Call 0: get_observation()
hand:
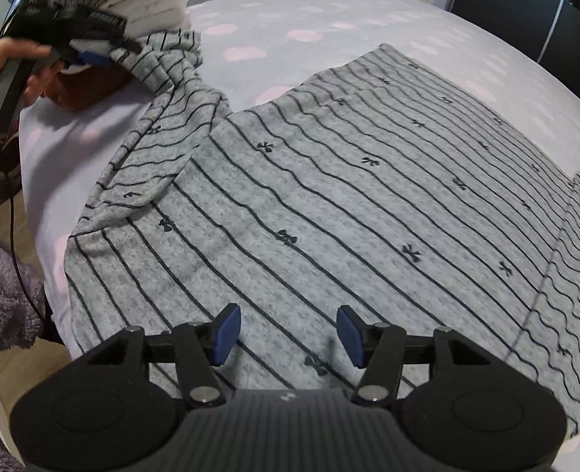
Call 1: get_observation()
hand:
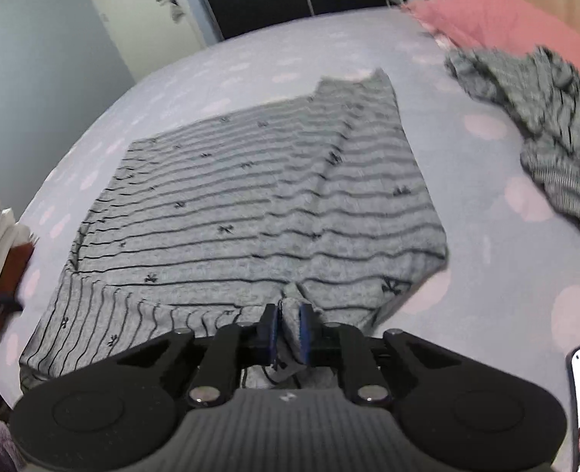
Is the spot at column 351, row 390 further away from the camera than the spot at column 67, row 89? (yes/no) no
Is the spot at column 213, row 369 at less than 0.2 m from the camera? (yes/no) yes
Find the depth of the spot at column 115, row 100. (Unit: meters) 2.061
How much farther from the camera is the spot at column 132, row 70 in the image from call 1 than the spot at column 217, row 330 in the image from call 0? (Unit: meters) 2.074
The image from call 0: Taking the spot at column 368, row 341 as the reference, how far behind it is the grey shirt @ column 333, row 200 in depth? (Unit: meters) 0.155
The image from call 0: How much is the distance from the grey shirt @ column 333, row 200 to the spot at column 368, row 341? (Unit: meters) 0.170
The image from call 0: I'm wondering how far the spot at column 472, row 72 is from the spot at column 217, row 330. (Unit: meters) 0.706
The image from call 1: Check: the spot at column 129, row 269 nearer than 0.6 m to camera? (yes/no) yes
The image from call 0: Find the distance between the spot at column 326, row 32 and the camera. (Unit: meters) 0.489
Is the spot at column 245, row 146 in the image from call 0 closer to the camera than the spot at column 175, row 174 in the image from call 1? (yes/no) yes
